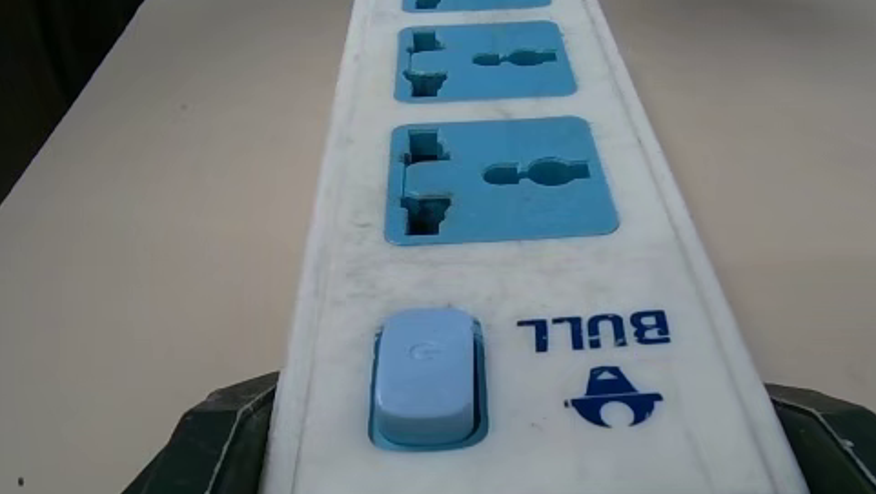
Q1. Work out how far the power strip is from the camera's viewpoint.
A1. 0.071 meters

Q2. What gripper opening do I need for the pale blue switch?
A2. 0.010 meters

Q3. What depth would a depth sensor at the camera report for the pale blue switch?
A3. 0.074 meters

